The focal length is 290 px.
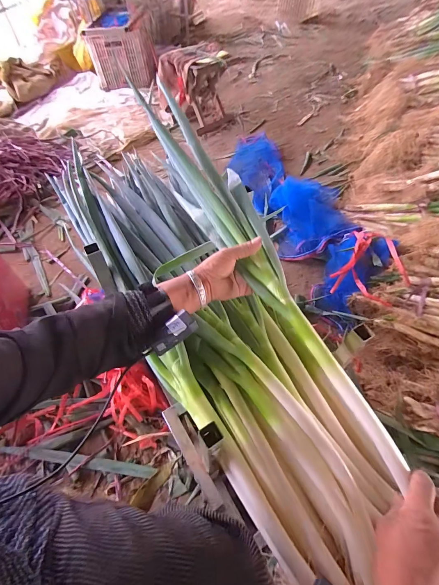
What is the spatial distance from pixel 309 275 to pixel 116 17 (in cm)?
198.1

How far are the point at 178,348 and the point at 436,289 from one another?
793 mm

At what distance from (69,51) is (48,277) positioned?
5.243 feet

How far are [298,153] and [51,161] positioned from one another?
122.1cm

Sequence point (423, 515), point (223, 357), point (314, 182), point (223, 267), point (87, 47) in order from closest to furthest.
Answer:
point (423, 515) → point (223, 267) → point (223, 357) → point (314, 182) → point (87, 47)

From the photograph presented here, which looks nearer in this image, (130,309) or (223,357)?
(130,309)

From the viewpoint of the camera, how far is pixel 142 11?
1.705m

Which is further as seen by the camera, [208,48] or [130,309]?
[208,48]

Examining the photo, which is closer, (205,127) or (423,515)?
(423,515)

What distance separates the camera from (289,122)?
1.734 meters

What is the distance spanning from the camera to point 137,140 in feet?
5.013

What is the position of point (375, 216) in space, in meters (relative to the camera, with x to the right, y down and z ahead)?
(0.615, -0.297, 1.152)

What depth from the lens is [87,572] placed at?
29.7 cm

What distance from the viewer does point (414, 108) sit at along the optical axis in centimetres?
144.8

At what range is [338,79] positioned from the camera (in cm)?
213.5

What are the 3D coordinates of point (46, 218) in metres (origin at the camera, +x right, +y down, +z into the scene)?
(-0.734, -0.314, 1.203)

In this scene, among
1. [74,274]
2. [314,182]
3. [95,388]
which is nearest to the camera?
[95,388]

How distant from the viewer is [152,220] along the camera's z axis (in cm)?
64.5

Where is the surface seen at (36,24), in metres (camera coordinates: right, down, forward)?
(-1.058, -1.549, 1.649)

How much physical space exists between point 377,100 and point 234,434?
1935 millimetres

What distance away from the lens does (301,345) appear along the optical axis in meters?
0.588

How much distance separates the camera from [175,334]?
1.298 feet

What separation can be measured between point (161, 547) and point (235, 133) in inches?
71.90
